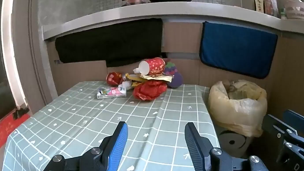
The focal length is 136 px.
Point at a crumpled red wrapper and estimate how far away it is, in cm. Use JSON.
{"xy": [149, 90], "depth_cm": 43.3}
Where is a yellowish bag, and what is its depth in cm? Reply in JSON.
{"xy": [238, 106], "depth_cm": 34.6}
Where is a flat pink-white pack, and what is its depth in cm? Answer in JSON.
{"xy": [111, 92], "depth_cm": 47.8}
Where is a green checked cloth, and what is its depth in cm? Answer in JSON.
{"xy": [102, 125], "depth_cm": 33.5}
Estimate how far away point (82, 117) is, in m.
0.363
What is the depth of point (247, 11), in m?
0.385
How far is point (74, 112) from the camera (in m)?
0.384
